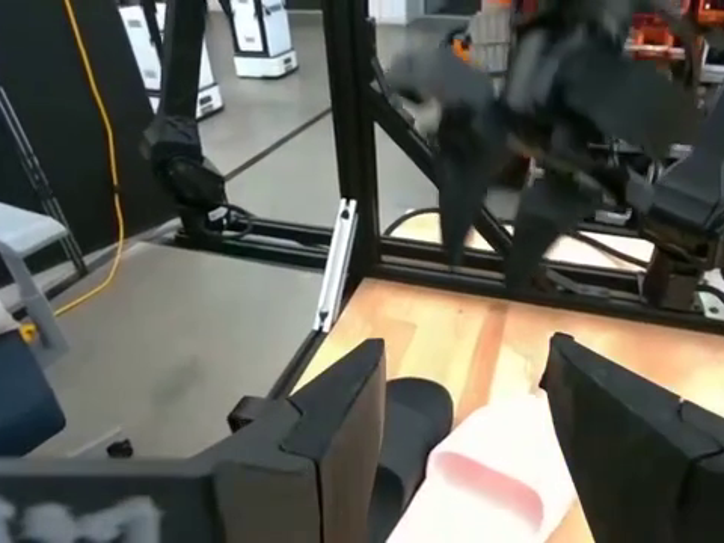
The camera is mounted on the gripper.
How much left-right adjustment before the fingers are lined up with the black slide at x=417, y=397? Left: 11 mm
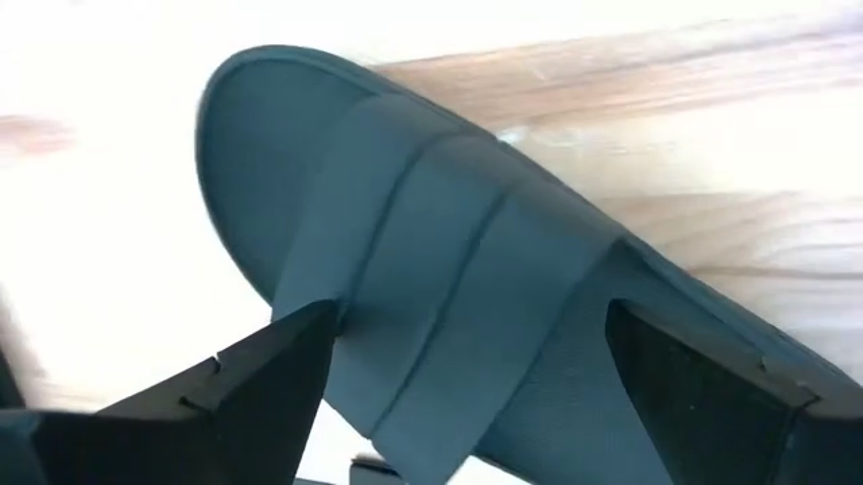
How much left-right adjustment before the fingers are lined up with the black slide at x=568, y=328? Right: 34 mm
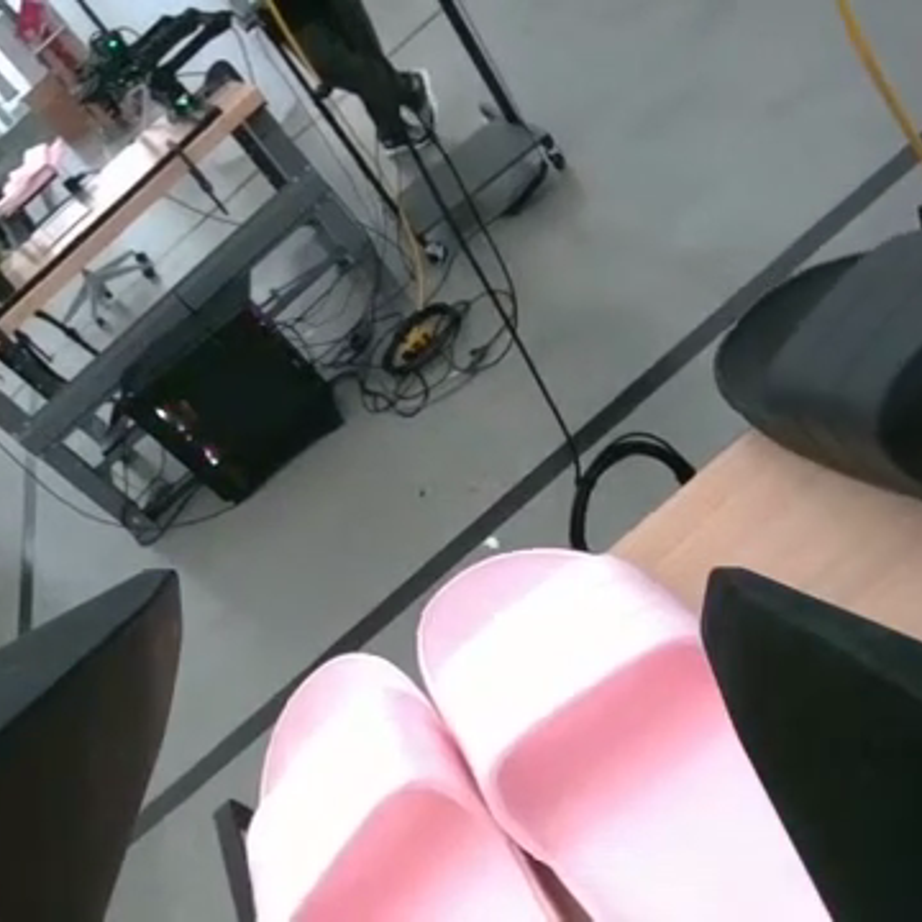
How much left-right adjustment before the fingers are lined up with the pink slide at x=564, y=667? Right: 52 mm
